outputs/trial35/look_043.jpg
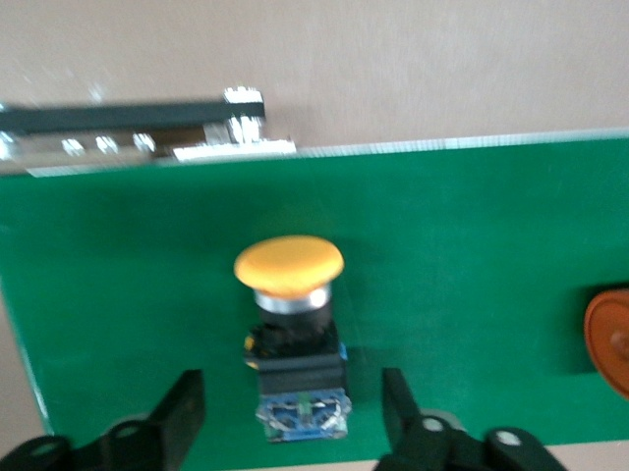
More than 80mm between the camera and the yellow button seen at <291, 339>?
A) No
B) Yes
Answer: B)
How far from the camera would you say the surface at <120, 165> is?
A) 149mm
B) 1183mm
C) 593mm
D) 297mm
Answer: A)
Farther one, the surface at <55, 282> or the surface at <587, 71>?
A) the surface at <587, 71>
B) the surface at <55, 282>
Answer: A)
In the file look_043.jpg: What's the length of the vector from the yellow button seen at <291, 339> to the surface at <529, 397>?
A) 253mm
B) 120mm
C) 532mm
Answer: B)
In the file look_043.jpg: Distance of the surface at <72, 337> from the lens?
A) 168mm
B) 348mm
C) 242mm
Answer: A)
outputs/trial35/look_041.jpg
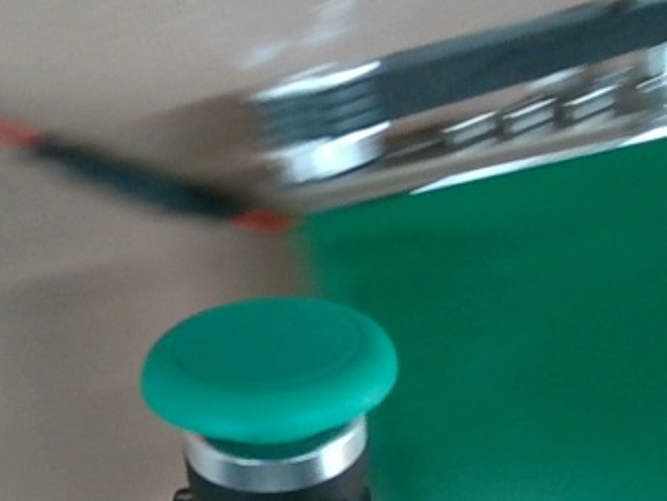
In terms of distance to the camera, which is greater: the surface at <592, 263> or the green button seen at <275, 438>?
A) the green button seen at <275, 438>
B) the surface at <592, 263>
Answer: B)
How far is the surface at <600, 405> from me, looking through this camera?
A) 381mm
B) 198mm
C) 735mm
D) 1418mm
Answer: B)
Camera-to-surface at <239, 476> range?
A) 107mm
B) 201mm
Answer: A)
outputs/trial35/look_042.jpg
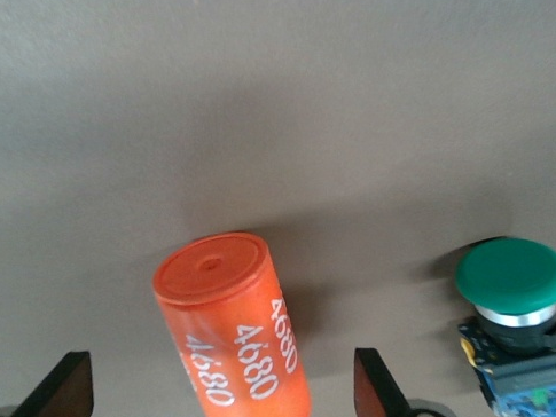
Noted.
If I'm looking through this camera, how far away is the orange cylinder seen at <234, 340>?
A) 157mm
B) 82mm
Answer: A)
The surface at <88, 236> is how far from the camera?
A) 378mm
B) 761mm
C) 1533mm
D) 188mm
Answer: D)
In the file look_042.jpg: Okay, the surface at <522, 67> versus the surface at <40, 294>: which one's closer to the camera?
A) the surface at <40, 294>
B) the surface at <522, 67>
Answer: B)
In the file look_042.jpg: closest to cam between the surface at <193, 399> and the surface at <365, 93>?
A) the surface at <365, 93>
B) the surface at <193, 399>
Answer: A)
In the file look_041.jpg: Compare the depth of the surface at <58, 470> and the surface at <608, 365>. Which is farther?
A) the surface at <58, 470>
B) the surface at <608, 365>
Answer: A)
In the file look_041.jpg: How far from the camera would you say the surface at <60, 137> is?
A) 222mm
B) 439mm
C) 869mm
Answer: A)
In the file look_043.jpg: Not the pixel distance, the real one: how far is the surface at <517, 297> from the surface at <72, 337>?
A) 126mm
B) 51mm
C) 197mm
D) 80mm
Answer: C)
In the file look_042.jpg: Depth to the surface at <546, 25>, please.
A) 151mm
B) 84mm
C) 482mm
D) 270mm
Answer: A)
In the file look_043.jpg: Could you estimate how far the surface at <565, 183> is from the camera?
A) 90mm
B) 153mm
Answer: B)
